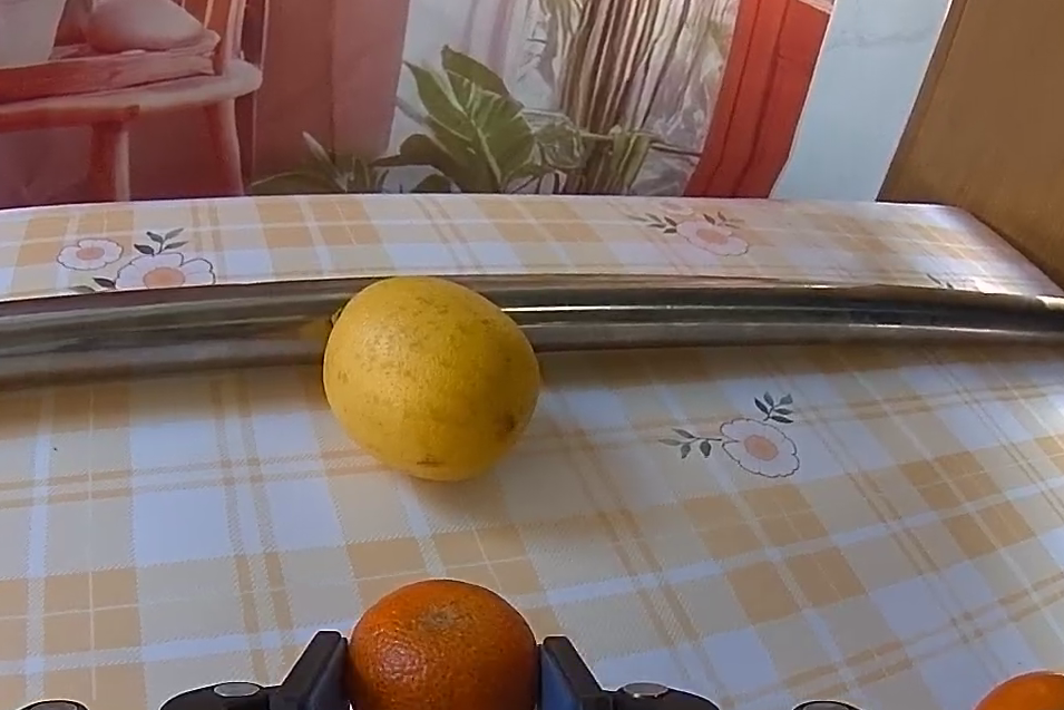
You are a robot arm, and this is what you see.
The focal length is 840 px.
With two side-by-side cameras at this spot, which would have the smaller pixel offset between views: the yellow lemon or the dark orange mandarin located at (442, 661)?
the yellow lemon
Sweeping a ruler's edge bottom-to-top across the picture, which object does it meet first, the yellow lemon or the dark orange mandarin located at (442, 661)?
the dark orange mandarin
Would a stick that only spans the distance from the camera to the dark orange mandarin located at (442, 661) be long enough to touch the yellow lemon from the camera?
no
